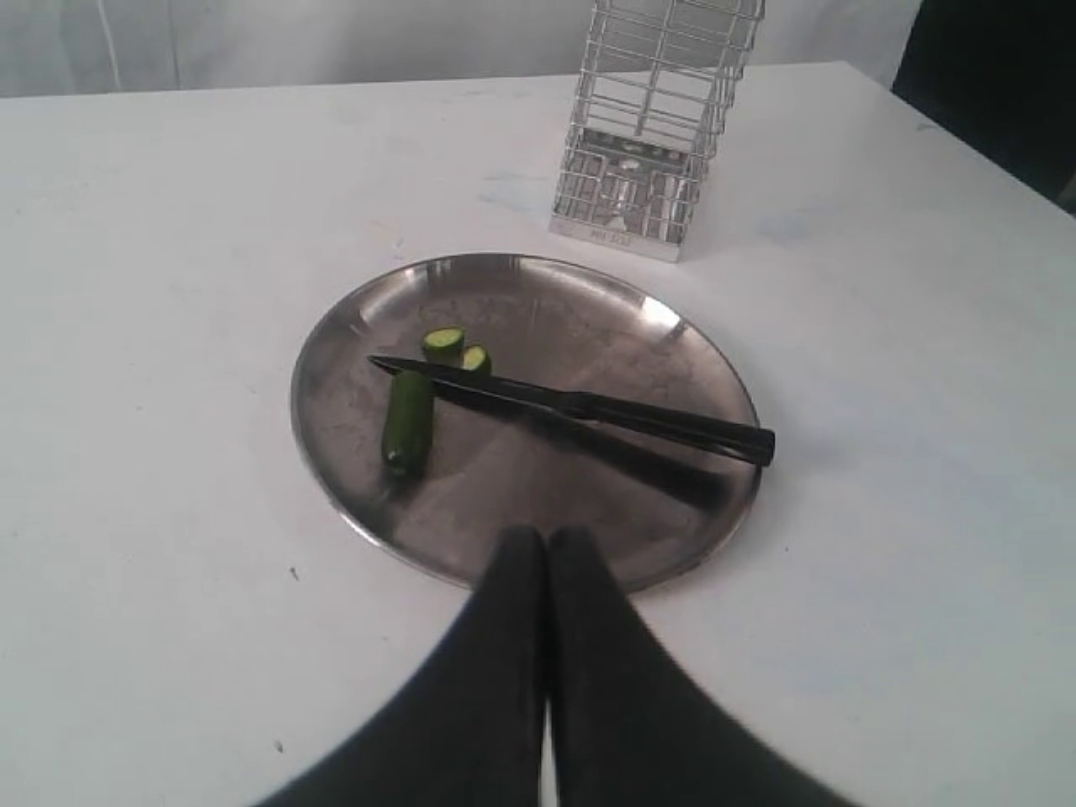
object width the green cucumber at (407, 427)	23 mm
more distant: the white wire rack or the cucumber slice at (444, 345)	the white wire rack
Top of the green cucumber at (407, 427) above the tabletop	20 mm
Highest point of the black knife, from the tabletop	33 mm
